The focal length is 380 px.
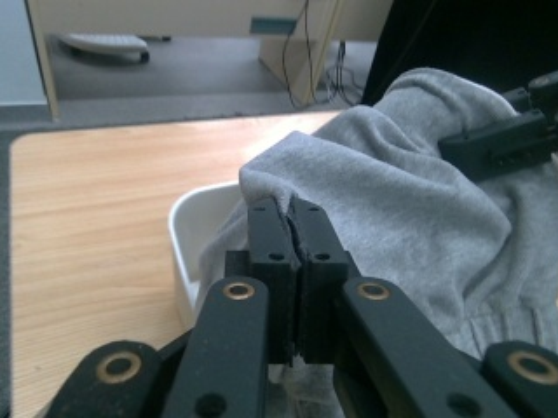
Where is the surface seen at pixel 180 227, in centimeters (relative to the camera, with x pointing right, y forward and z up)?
(-6.9, 26.1, -1.3)

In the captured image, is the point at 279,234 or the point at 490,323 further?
the point at 490,323

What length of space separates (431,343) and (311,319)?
0.089 ft

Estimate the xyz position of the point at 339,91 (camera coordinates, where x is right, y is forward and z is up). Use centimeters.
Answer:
(31.6, 205.6, 62.9)

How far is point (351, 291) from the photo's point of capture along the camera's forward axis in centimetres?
7.3

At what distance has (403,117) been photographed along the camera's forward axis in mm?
183

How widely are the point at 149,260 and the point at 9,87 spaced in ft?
4.41

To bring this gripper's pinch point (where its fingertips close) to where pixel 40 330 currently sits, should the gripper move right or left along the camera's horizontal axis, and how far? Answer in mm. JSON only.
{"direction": "left", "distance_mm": 173}

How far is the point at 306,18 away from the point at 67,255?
1.58 m

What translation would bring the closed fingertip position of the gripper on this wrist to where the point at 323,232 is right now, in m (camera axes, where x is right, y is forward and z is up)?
(0.011, -0.022, 0.002)

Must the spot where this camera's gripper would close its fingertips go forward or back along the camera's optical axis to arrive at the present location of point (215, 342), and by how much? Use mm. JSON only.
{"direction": "back", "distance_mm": 56}

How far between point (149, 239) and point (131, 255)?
0.02 meters

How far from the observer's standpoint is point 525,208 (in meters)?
0.18

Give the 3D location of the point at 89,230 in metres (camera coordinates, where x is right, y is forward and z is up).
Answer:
(-0.175, 0.335, -0.020)

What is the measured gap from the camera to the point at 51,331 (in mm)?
262

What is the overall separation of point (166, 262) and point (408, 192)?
232 mm

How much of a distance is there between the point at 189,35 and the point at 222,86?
0.42 metres

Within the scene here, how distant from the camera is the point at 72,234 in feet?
1.07

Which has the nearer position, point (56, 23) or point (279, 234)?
point (279, 234)

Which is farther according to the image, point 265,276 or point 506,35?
point 506,35

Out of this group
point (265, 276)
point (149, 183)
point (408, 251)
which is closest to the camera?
point (265, 276)

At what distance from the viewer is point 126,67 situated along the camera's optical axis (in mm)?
1812

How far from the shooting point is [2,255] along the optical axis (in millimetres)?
939

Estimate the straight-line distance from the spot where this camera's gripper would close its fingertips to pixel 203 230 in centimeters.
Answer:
18.2

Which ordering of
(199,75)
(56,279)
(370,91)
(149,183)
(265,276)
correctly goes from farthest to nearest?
(199,75), (370,91), (149,183), (56,279), (265,276)

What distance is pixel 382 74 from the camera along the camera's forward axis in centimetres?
160.2

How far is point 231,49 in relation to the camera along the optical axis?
223.4 centimetres
